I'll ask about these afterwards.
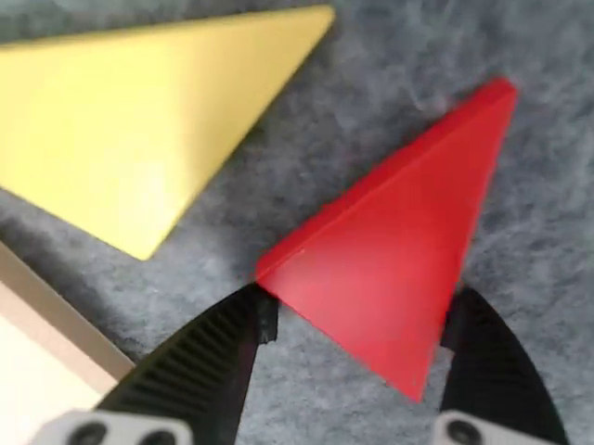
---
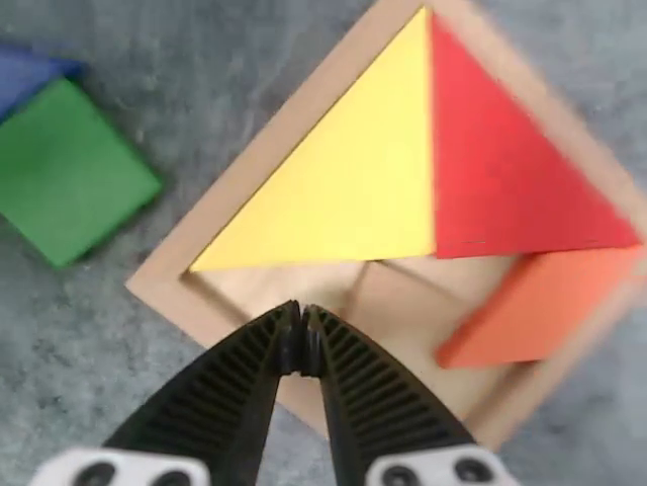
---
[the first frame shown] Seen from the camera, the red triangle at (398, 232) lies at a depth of ninety-five millimetres.
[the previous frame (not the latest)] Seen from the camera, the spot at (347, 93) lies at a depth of eighty-six millimetres.
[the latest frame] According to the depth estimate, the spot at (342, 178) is one hundred thirty-six millimetres from the camera.
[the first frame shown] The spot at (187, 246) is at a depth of one hundred eleven millimetres.
